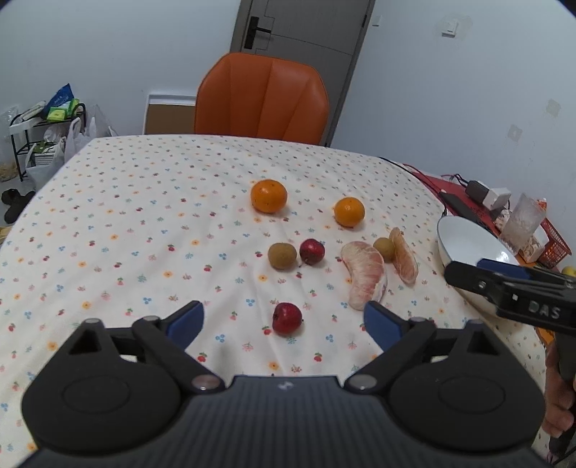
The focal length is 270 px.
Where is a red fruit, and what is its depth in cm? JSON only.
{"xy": [287, 317], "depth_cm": 19.8}
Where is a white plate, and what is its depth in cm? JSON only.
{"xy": [463, 241], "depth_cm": 37.0}
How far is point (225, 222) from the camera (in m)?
0.296
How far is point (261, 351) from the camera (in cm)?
19.1
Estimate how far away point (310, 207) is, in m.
0.360
